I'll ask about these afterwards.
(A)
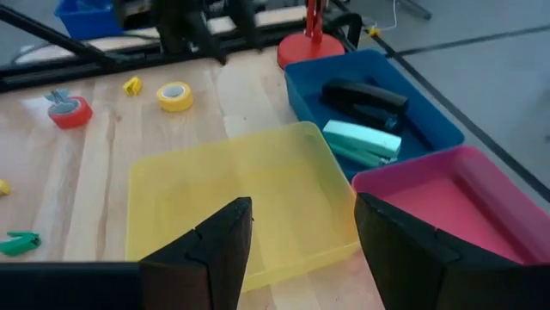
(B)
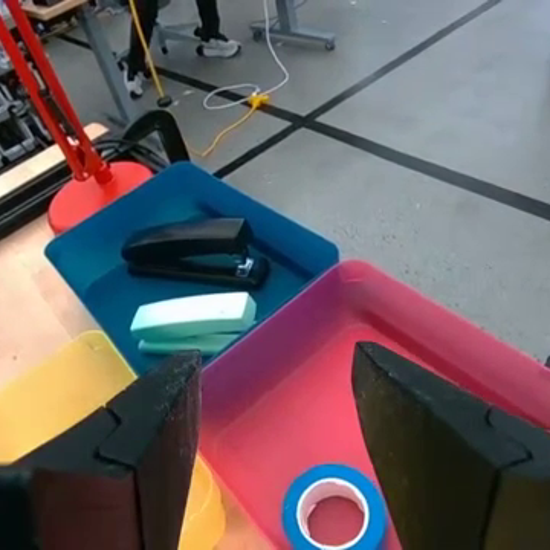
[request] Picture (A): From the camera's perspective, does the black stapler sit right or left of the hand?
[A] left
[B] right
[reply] [B] right
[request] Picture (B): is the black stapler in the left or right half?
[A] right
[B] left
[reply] [B] left
